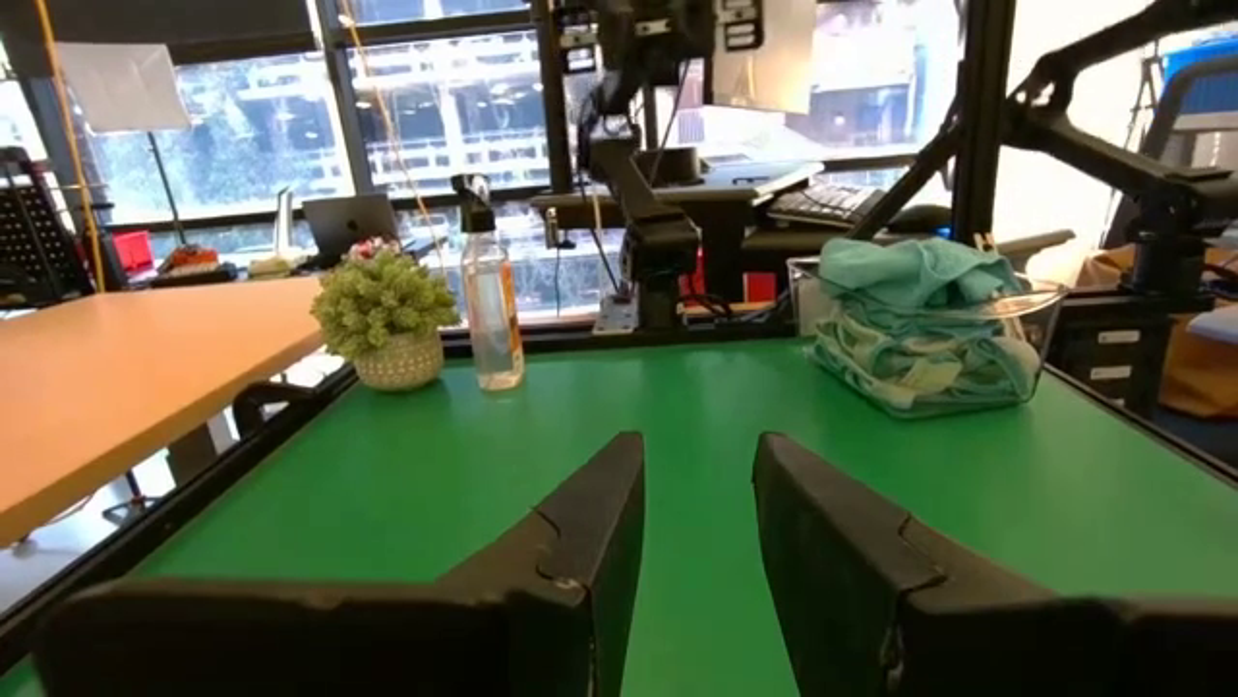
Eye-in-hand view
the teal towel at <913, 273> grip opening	53 millimeters
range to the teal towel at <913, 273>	496 millimeters
